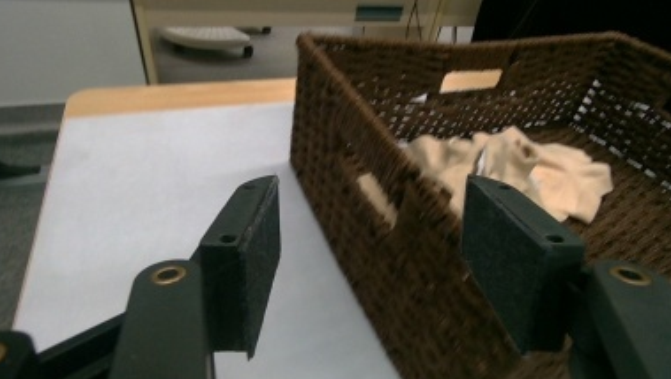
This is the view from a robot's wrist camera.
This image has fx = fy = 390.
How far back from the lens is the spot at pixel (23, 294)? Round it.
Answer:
Somewhere near 9 inches.
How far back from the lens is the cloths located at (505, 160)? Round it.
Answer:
Somewhere near 12 inches.
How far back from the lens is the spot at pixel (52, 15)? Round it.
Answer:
Somewhere near 45 inches.
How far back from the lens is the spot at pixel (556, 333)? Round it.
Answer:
Somewhere near 3 inches.
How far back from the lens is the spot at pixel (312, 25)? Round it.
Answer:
Somewhere near 59 inches.
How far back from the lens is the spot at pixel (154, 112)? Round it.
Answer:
Somewhere near 16 inches.
